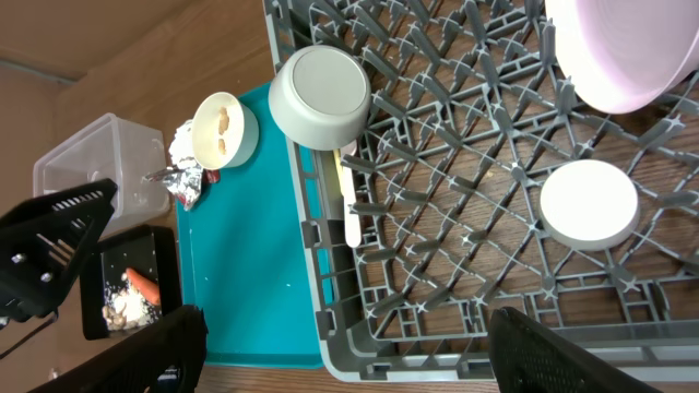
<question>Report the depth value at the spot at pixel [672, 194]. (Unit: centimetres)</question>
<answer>That's 28.5 centimetres.</answer>
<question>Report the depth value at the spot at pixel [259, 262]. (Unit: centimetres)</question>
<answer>That's 53.8 centimetres.</answer>
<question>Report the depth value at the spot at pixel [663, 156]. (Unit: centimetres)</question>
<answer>That's 31.1 centimetres.</answer>
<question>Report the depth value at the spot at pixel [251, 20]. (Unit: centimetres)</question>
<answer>That's 58.8 centimetres.</answer>
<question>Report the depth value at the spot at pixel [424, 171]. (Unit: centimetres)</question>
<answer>That's 41.5 centimetres.</answer>
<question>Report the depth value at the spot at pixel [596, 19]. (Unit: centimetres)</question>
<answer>That's 28.2 centimetres.</answer>
